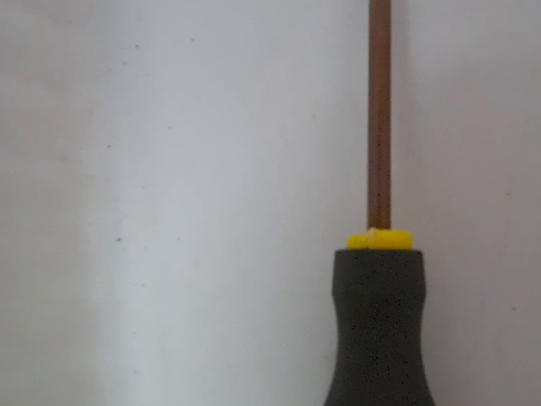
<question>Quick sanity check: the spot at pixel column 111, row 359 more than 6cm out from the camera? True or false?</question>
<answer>True</answer>
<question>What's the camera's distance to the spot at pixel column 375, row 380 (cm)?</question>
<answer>8.2cm</answer>
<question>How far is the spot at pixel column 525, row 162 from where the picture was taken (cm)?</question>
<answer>9.7cm</answer>
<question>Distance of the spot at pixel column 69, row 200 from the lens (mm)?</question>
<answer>123mm</answer>
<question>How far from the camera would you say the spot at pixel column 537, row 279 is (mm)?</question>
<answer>95mm</answer>
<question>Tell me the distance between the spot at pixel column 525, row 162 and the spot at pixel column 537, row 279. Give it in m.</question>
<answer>0.024m</answer>
